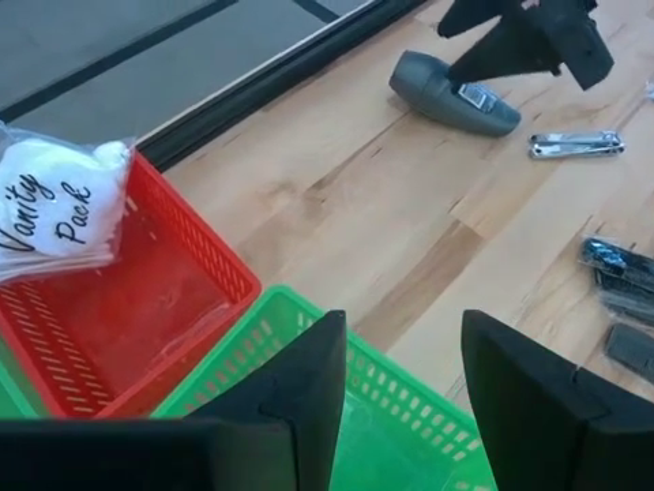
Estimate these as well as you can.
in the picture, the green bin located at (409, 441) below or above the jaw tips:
below
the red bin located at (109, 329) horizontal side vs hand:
left
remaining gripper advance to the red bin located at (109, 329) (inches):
6
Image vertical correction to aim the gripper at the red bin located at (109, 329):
down
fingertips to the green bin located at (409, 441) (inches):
7
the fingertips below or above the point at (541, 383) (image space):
above
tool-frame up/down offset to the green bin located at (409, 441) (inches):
down 5
